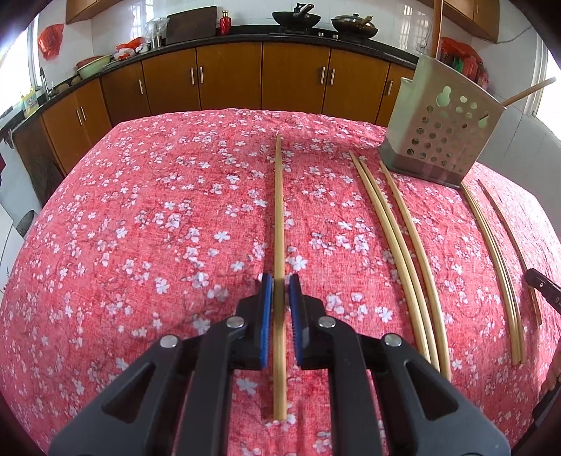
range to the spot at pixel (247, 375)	92 mm
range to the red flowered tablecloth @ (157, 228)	146 mm
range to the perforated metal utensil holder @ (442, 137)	168 mm
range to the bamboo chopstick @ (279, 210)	161 mm
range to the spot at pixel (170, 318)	106 mm
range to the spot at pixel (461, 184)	213 mm
